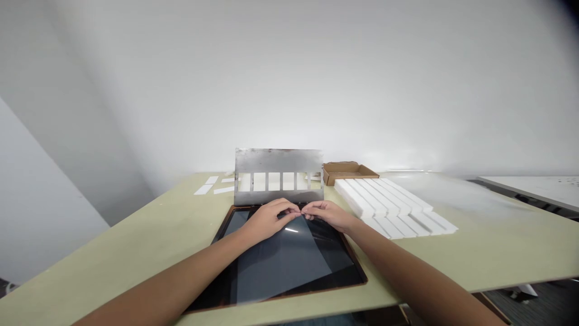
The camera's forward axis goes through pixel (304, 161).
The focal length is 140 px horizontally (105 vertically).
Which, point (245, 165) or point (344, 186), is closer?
point (245, 165)

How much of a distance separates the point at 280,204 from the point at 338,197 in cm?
29.0

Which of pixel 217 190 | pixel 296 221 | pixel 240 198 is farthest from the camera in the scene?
pixel 217 190

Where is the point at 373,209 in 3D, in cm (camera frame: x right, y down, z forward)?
(20.9, 19.2, 43.6)

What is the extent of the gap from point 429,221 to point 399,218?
0.270 feet

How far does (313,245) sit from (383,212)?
0.828 feet

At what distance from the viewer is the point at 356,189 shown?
541 millimetres

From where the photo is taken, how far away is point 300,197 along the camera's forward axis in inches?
18.77

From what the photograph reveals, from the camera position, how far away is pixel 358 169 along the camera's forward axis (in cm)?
81.2

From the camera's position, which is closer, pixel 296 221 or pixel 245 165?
pixel 296 221

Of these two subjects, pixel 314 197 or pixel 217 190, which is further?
pixel 217 190

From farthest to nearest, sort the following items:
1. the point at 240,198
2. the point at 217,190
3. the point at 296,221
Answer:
the point at 217,190 → the point at 240,198 → the point at 296,221

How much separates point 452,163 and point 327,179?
0.977 m

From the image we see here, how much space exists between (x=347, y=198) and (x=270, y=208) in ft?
0.993

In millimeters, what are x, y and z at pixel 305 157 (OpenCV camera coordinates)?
(0, -20, 486)

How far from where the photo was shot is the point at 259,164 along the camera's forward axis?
46.1 centimetres

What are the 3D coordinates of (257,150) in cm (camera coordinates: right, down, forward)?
(-15.5, -4.9, 46.4)

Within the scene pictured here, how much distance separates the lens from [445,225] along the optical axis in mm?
410

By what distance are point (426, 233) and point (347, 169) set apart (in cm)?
45.4

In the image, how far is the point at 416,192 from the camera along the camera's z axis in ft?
2.207

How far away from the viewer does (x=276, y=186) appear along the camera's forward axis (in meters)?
0.468

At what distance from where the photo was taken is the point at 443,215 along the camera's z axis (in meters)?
0.485

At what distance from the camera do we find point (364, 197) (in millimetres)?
490
